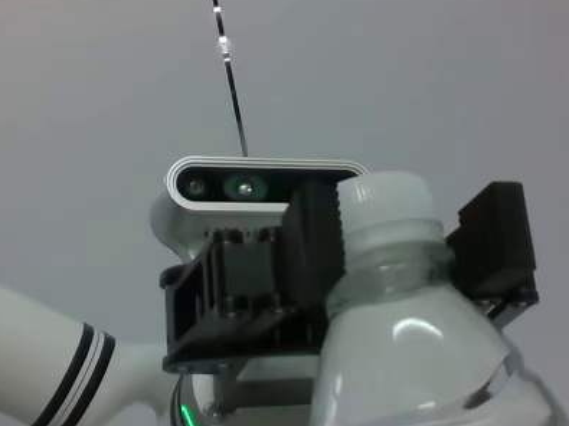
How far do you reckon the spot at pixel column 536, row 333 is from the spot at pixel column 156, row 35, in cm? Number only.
42.6

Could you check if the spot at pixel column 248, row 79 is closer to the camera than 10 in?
No.

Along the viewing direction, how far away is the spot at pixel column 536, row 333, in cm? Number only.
79.0

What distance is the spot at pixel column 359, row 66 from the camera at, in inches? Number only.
30.0

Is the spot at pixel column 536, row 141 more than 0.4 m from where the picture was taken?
Yes.

